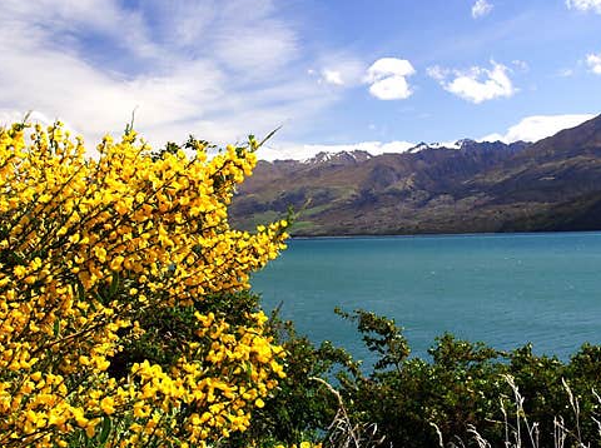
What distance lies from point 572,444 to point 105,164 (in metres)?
9.42

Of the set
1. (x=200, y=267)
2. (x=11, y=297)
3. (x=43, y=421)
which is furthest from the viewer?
(x=200, y=267)

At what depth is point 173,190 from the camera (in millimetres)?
3501

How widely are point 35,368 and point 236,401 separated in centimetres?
120

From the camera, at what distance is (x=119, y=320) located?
3826 mm

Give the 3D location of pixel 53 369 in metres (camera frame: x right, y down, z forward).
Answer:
(-1.45, 0.88, 3.89)

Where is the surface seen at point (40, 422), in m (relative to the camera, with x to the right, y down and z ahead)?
(-1.08, 0.84, 2.74)

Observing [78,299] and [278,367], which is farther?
[78,299]

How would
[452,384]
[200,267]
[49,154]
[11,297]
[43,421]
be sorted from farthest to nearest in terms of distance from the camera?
1. [452,384]
2. [49,154]
3. [200,267]
4. [11,297]
5. [43,421]

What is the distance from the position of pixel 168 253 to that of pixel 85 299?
78cm

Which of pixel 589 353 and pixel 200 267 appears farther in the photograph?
pixel 589 353

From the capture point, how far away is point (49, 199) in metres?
3.77

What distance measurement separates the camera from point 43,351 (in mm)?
3623

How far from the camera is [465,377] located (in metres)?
11.3

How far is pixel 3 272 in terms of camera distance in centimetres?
353

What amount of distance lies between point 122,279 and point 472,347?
10.9 m

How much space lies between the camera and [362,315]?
15416 mm

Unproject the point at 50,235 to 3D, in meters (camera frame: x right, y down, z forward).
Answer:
(-1.32, 0.08, 3.57)

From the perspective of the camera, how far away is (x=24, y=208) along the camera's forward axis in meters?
4.11

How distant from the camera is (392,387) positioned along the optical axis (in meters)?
11.6

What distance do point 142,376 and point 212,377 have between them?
335 millimetres

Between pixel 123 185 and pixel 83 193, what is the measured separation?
490 mm

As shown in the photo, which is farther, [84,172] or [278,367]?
[84,172]
